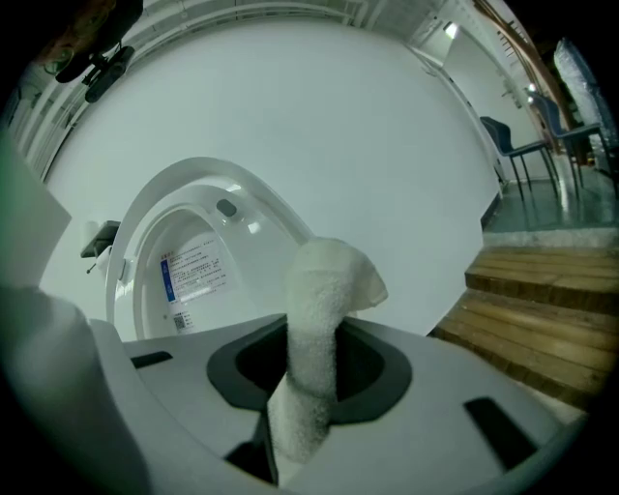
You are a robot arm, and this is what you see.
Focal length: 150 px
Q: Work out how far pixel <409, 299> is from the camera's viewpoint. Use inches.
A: 15.8 inches
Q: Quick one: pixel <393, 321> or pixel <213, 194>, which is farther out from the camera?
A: pixel <393, 321>
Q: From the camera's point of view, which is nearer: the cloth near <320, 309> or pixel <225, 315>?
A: the cloth near <320, 309>
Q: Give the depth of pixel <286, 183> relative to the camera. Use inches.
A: 15.6 inches
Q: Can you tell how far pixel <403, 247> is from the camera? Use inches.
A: 16.4 inches
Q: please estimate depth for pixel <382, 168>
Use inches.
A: 17.8 inches
